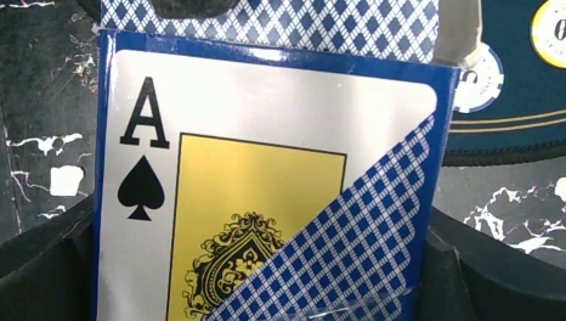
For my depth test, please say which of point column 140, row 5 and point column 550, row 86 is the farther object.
Point column 550, row 86.
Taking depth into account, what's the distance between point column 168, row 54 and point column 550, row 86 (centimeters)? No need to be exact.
Approximately 26 centimetres.
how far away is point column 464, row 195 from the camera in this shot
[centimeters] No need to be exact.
Approximately 30 centimetres.
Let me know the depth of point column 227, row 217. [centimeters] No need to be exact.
Approximately 10 centimetres.
